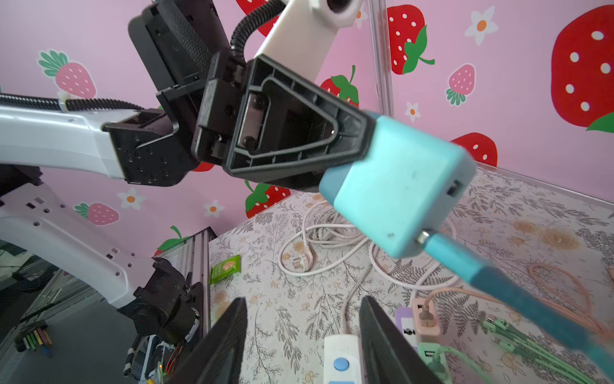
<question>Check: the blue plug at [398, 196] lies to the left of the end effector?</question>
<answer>nope</answer>
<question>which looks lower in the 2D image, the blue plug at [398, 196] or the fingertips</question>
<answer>the fingertips</answer>
